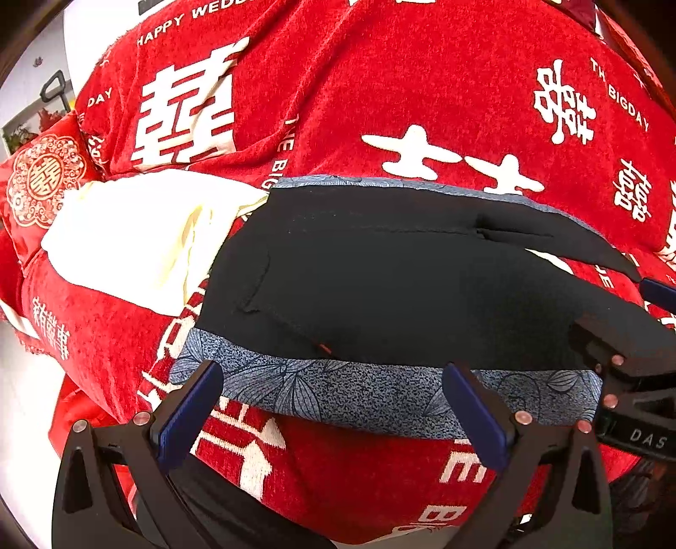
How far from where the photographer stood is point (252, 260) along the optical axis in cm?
26.8

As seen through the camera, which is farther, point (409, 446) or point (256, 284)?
point (256, 284)

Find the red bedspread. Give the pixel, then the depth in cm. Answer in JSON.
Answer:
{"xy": [380, 85], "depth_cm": 35.2}

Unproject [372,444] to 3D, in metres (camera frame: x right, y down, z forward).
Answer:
(0.031, 0.117, 0.167)

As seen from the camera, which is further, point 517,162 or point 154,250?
point 517,162

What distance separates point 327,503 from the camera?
0.145 metres

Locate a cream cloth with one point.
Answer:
(140, 232)

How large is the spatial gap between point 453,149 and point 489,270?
0.288 m

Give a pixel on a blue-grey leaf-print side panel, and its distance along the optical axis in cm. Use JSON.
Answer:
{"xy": [359, 391], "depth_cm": 17.1}

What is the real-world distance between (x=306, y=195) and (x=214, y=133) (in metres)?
0.322

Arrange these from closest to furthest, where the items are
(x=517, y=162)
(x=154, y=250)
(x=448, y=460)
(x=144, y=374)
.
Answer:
(x=448, y=460), (x=144, y=374), (x=154, y=250), (x=517, y=162)

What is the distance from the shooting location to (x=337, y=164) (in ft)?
1.430

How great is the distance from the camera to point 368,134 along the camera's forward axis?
15.90 inches

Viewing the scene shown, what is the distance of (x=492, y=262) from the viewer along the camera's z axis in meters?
0.247

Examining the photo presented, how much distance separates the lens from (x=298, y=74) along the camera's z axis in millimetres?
369

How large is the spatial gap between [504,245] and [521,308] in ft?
0.284

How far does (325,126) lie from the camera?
1.330ft

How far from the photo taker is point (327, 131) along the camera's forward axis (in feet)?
1.346

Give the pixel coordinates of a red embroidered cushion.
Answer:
(38, 186)

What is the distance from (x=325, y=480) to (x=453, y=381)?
132 mm

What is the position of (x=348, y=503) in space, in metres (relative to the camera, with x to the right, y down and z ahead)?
(0.012, 0.161, 0.144)
